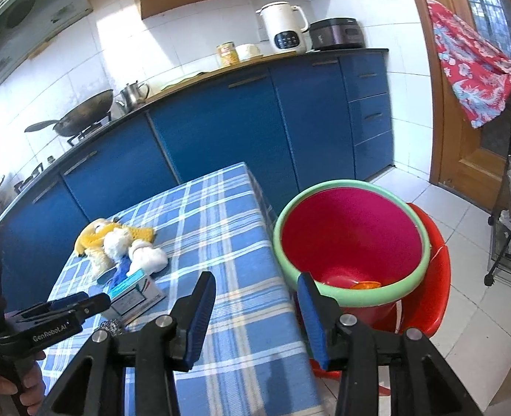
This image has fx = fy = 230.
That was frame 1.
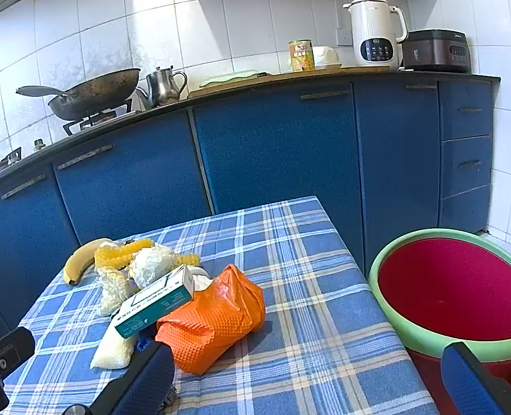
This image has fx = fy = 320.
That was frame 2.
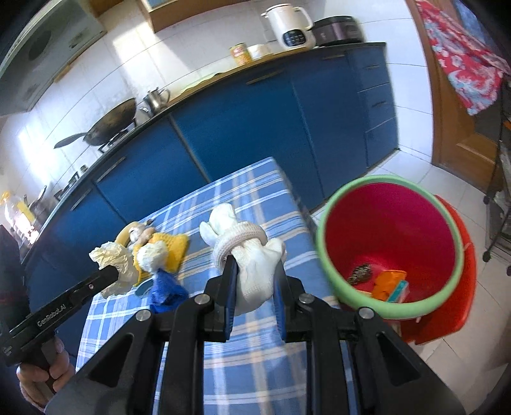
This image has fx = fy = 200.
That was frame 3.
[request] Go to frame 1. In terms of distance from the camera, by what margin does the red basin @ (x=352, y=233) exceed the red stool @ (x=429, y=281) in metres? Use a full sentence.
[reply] The depth of the red basin @ (x=352, y=233) exceeds that of the red stool @ (x=429, y=281) by 0.189 metres.
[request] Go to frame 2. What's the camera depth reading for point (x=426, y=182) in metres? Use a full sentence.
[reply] The range from the camera to point (x=426, y=182) is 1.063 metres.
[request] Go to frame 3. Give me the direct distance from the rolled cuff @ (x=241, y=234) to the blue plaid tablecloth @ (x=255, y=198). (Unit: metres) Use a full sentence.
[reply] Measured point to point, the rolled cuff @ (x=241, y=234) and the blue plaid tablecloth @ (x=255, y=198) are 0.265 metres apart.
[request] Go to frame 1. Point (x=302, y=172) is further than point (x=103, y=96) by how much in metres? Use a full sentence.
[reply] Point (x=302, y=172) is farther from the camera than point (x=103, y=96) by 0.322 metres.
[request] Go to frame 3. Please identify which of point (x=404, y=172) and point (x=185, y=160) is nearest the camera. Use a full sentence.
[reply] Out of point (x=404, y=172) and point (x=185, y=160), closest to the camera is point (x=185, y=160).
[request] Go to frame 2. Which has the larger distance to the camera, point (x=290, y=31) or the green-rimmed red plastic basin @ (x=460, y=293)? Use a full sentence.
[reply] Of point (x=290, y=31) and the green-rimmed red plastic basin @ (x=460, y=293), the one farther from the camera is point (x=290, y=31).
